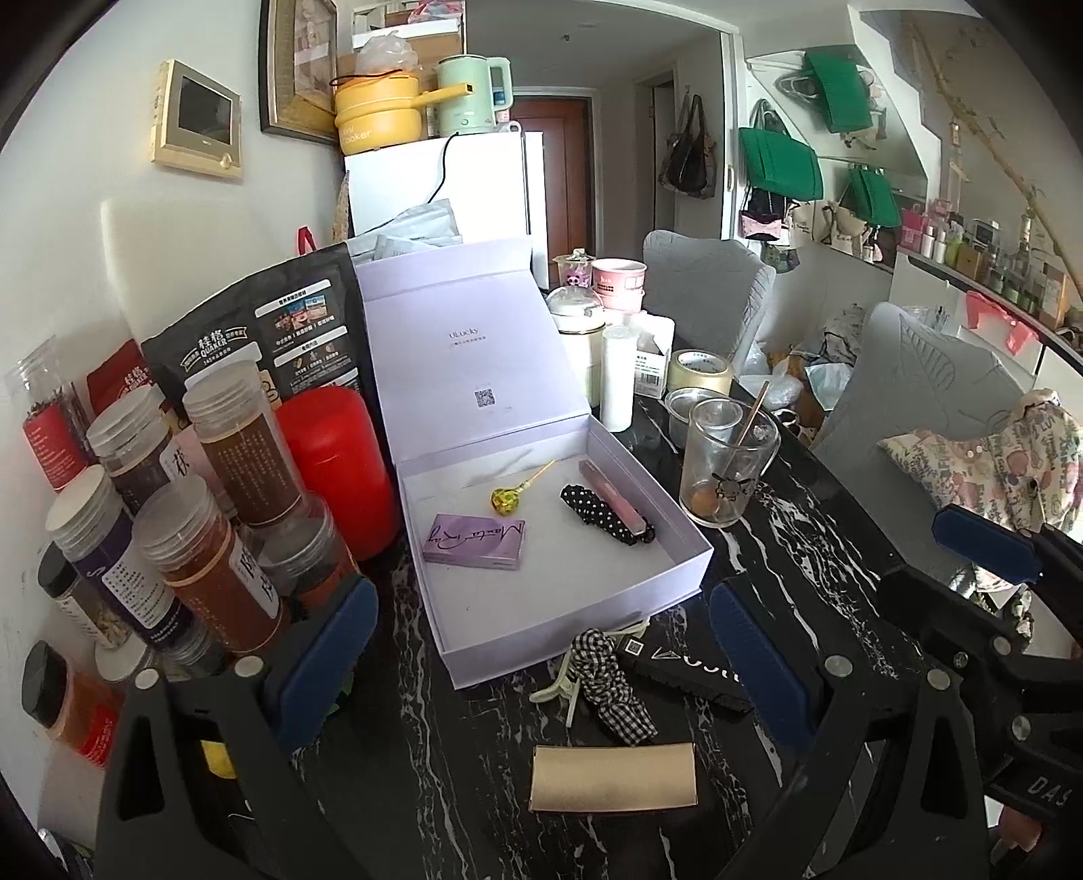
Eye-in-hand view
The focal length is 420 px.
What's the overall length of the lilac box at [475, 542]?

8.9 cm.

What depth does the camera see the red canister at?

30.4 cm.

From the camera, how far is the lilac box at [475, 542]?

37.2 cm.

